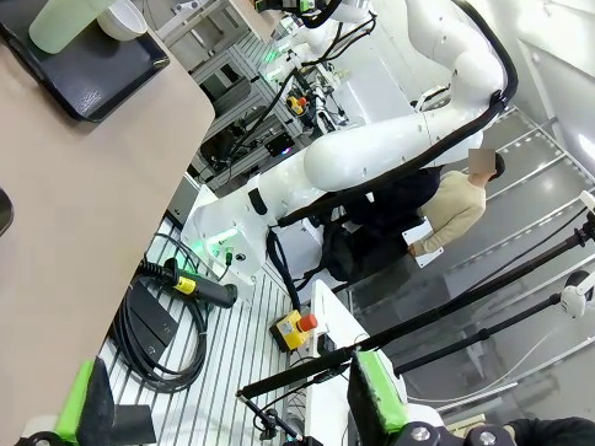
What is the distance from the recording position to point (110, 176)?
57.7 centimetres

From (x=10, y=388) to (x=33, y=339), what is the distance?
59mm

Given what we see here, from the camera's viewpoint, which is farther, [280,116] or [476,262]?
[476,262]

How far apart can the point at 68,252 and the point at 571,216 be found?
13.308 ft

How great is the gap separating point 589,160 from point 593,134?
35.2cm

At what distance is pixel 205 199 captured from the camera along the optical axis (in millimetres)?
1059

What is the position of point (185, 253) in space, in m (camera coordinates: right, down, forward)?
(-0.230, 0.063, 0.894)

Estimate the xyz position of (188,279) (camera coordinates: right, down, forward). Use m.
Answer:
(-0.199, 0.104, 0.796)

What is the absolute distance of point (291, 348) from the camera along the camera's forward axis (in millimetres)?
1046

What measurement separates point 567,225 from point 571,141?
87.6 centimetres

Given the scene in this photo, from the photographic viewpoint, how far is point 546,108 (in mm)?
3902

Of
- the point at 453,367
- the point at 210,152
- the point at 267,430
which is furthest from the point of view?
the point at 453,367

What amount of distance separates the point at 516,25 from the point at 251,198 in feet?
12.125

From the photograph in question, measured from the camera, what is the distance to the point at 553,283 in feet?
10.211

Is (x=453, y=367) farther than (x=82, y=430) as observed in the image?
Yes

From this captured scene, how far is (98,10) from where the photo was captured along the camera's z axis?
526mm

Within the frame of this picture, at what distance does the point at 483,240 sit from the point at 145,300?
12.355ft

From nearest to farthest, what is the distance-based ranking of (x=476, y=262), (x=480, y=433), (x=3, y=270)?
(x=480, y=433) → (x=3, y=270) → (x=476, y=262)

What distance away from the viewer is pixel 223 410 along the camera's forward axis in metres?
0.759

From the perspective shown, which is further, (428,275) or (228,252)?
(428,275)

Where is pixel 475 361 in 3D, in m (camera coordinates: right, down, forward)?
(1.358, 1.034, 3.087)

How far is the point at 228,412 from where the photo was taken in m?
0.769

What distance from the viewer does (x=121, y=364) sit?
612 millimetres
